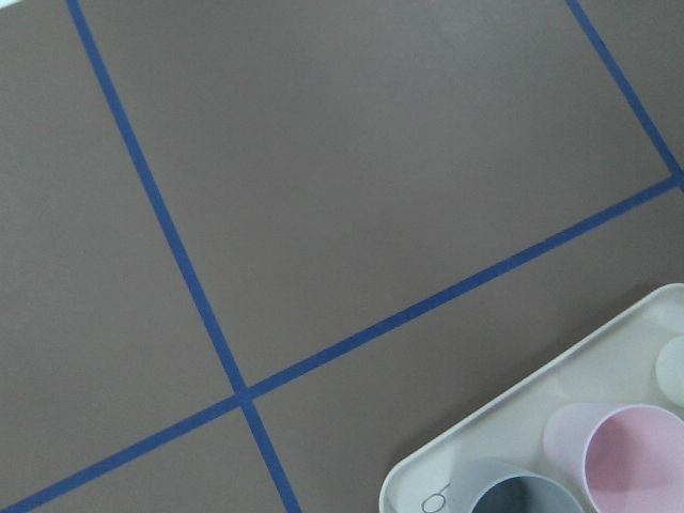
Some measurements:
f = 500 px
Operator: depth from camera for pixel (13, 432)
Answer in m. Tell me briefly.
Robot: In this image, the depth of pixel (13, 432) is roughly 0.370 m.
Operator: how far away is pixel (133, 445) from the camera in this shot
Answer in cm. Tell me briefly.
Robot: In this image, the depth of pixel (133, 445) is roughly 37.1 cm.
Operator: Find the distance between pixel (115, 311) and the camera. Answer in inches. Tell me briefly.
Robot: Pixel (115, 311) sits 15.3 in from the camera.
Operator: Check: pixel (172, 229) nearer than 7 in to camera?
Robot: no
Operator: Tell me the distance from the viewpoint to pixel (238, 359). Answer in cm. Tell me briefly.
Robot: From the viewpoint of this photo, pixel (238, 359) is 38.4 cm away.
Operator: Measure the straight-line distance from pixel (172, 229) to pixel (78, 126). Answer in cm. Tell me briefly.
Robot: Between pixel (172, 229) and pixel (78, 126), the distance is 11.9 cm.
